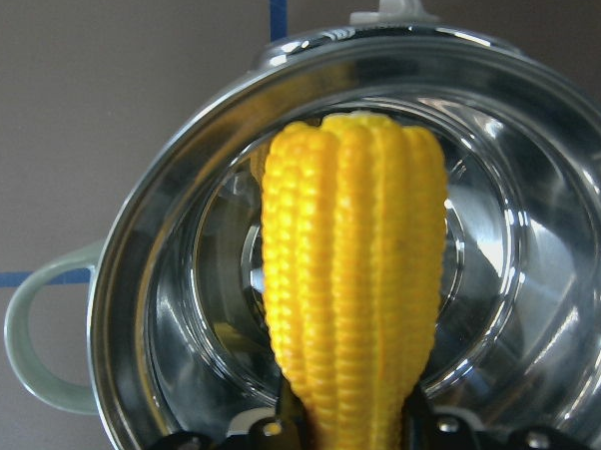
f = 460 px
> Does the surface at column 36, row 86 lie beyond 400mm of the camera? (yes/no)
No.
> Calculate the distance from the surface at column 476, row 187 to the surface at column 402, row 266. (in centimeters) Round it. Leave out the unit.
17
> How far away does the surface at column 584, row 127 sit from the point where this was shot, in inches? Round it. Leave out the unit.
7
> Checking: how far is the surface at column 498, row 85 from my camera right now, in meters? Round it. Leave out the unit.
0.17
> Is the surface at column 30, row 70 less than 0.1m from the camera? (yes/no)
No.
